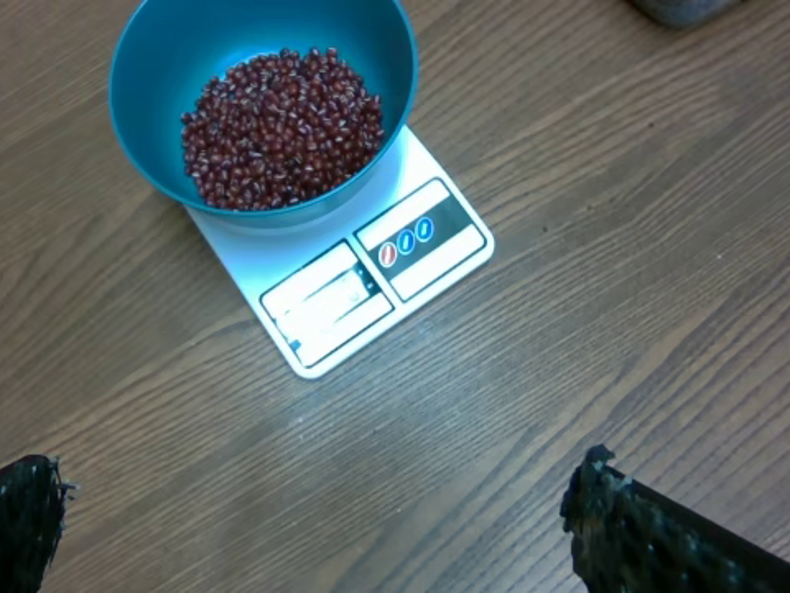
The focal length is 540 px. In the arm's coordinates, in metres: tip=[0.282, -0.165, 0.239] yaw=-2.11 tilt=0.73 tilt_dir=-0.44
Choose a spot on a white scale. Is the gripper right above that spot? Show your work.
White scale: pixel (336, 274)
Where the gripper would land: (352, 457)
Offset right in the picture: about -0.009 m
Offset up in the picture: about 0.112 m
Picture right, in the arm's axes = (cos(yaw), sin(yaw)) = (cos(-2.11), sin(-2.11)) = (-0.513, -0.858)
Picture up, in the arm's axes = (-sin(yaw), cos(yaw)) = (0.858, -0.513)
Move = offset right * picture right + offset up * picture up = -0.009 * (-0.513, -0.858) + 0.112 * (0.858, -0.513) = (0.101, -0.050) m
New position = tip + move = (0.282, -0.165) + (0.101, -0.050) = (0.383, -0.215) m
Length of the move = sqrt(0.101^2 + (-0.050)^2) = 0.113 m
Lined up (within 0.02 m)? 0.113 >= 0.02, so no
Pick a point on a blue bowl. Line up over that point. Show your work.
Blue bowl: pixel (190, 38)
Where the gripper would land: (352, 457)
Offset right in the picture: about -0.098 m
Offset up in the picture: about 0.252 m
Picture right, in the arm's axes = (cos(yaw), sin(yaw)) = (cos(-2.11), sin(-2.11)) = (-0.513, -0.858)
Picture up, in the arm's axes = (-sin(yaw), cos(yaw)) = (0.858, -0.513)
Move = offset right * picture right + offset up * picture up = -0.098 * (-0.513, -0.858) + 0.252 * (0.858, -0.513) = (0.266, -0.045) m
New position = tip + move = (0.282, -0.165) + (0.266, -0.045) = (0.548, -0.210) m
Length of the move = sqrt(0.266^2 + (-0.045)^2) = 0.270 m
Lined up before the move (within 0.02 m)? 0.270 >= 0.02, so no
